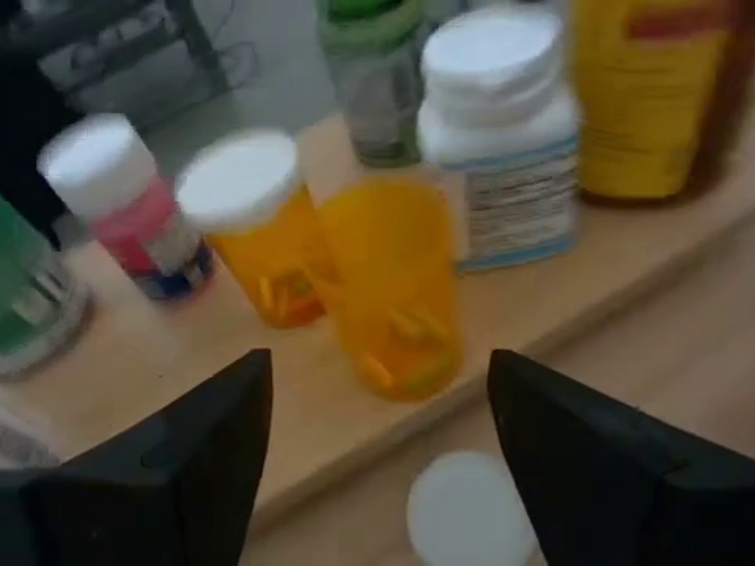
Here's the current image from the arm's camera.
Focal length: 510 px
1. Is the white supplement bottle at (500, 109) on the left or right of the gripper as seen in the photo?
right
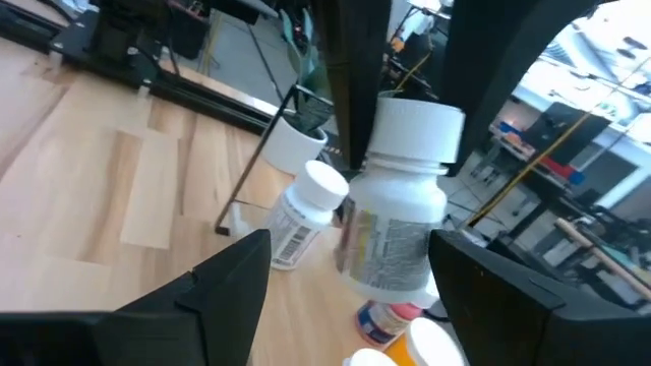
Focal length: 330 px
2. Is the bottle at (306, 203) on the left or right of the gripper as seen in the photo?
left
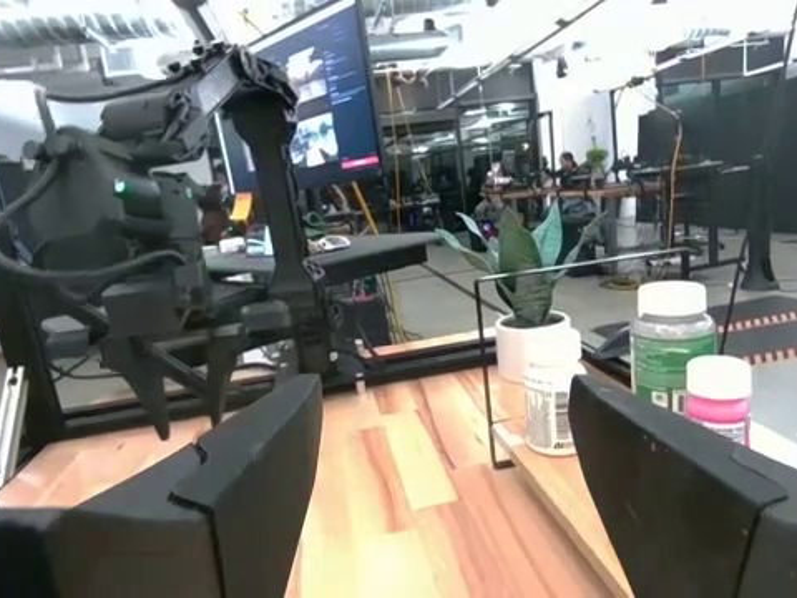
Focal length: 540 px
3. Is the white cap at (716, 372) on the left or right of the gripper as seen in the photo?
right
